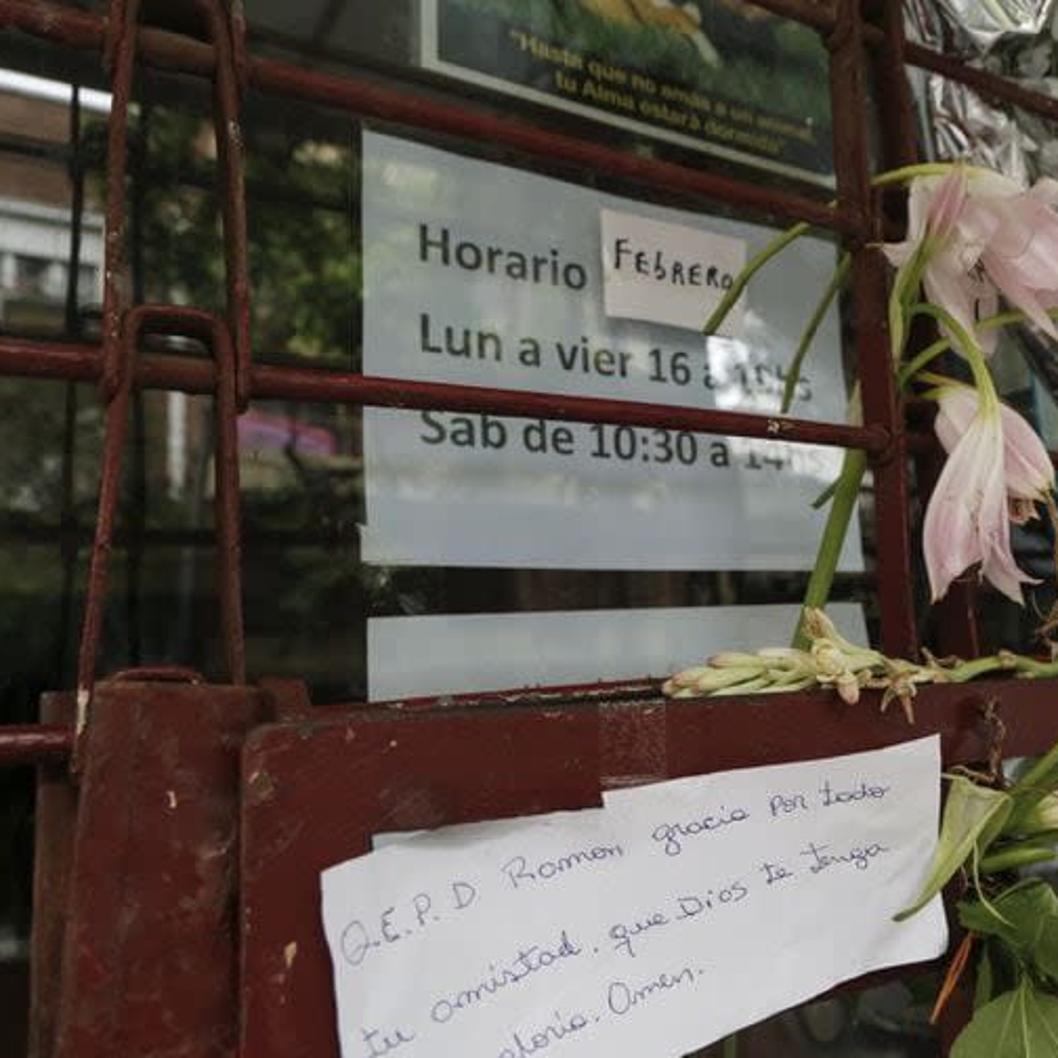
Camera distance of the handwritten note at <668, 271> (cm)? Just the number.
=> 58.4
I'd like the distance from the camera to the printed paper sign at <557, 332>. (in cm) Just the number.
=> 55.5
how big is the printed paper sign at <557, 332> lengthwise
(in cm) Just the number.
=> 27.1
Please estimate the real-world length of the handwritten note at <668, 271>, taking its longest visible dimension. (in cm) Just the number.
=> 8.0
